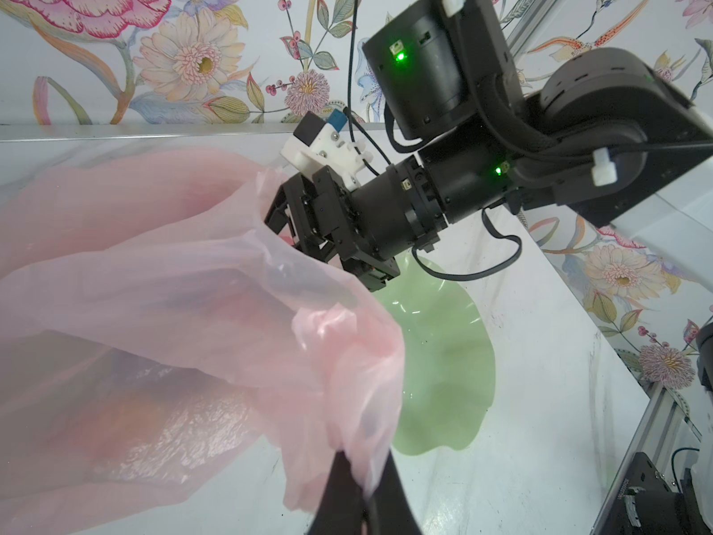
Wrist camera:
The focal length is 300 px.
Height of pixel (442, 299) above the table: 4 cm.
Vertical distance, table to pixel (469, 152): 27 cm.
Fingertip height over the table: 26 cm.
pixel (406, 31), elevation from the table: 30 cm.
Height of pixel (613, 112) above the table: 33 cm.
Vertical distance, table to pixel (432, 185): 24 cm.
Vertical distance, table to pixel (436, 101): 28 cm.
